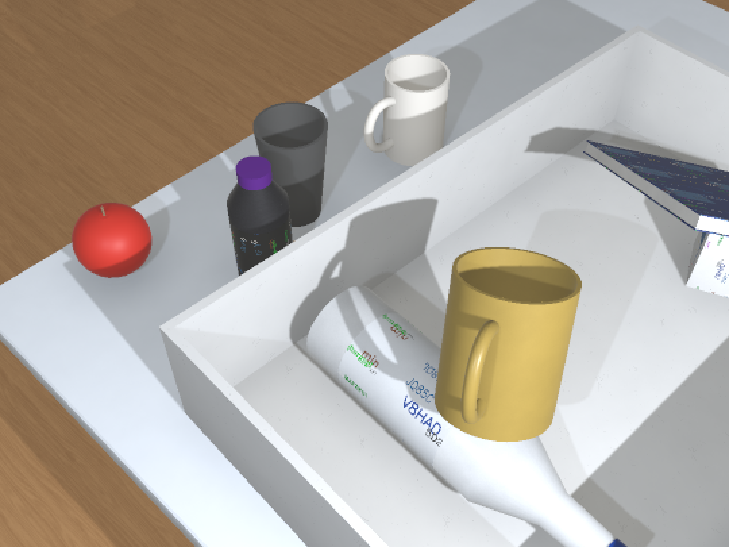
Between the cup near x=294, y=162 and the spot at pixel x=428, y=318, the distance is 19.0 cm.
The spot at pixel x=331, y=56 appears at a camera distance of 248.6 cm.
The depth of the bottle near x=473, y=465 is 61.0 cm.
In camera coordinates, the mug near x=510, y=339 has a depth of 54.2 cm.
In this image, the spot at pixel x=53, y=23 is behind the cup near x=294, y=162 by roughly 179.9 cm.
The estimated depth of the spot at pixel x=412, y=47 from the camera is 106.9 cm.
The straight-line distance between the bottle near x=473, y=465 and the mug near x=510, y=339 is 12.0 cm.
